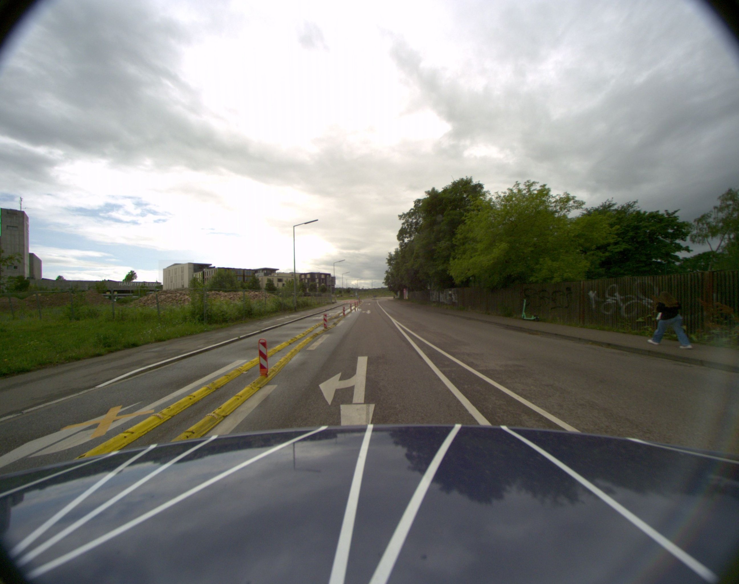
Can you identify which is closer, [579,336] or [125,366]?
[125,366]

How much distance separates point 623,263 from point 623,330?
5095 centimetres

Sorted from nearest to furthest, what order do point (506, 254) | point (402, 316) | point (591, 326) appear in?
point (591, 326) → point (506, 254) → point (402, 316)

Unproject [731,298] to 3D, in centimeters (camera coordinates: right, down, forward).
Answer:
(969, 10, 698)

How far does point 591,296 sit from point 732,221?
6413 centimetres

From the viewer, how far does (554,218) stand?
1495cm

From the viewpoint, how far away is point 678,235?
43.5 metres

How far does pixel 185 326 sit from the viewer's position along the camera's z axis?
11686 mm

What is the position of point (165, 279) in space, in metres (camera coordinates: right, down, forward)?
(-49.21, -3.56, 62.19)

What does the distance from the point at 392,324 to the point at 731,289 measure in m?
11.4

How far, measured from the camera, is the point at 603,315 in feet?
34.5

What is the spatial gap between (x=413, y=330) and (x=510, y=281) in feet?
27.3

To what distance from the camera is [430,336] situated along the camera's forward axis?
10.5m

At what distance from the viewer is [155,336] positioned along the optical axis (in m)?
9.45

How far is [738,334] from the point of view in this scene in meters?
6.69

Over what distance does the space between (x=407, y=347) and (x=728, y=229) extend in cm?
7408

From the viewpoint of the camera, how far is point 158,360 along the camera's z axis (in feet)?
22.8

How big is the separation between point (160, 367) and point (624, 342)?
13472 millimetres

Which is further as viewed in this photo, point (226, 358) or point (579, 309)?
point (579, 309)

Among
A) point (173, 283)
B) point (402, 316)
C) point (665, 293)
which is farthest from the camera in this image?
point (173, 283)

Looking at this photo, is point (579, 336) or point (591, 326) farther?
point (591, 326)

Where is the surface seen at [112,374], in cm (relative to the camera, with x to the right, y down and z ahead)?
(-582, 178, 585)

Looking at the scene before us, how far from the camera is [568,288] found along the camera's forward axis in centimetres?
1224
